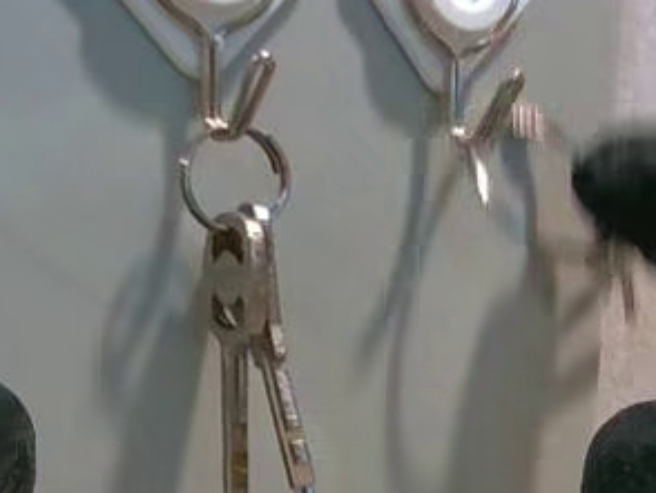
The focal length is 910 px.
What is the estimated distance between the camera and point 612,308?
266 mm

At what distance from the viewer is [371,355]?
0.212 meters

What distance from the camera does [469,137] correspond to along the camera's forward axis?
0.225 metres

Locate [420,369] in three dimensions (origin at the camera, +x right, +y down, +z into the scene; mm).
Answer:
(22, 30, 221)

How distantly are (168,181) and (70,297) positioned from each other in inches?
1.19

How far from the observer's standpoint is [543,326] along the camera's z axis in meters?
0.246

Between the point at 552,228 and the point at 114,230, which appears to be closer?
the point at 114,230

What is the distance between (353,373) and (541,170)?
0.075m

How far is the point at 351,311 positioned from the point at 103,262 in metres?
0.061

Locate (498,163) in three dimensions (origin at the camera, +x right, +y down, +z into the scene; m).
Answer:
(0.042, -0.020, 0.231)

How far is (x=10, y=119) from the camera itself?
161 mm

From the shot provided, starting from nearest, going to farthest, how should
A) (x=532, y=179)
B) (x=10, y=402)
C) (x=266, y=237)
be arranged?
(x=10, y=402) < (x=266, y=237) < (x=532, y=179)

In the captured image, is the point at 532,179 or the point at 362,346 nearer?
the point at 362,346

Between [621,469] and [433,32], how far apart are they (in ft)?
0.440

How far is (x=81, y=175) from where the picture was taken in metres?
0.169

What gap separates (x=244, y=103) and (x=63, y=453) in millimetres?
76

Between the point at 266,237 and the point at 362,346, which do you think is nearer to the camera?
the point at 266,237

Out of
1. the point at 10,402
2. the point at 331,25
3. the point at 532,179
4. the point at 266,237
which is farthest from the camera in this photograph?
the point at 532,179

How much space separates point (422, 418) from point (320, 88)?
0.083 m

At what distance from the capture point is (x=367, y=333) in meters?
0.211

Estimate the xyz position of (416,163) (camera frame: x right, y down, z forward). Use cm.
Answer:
(2.0, -1.9, 21.6)

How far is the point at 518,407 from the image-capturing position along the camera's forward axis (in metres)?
0.243

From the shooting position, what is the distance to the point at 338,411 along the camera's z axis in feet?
0.683
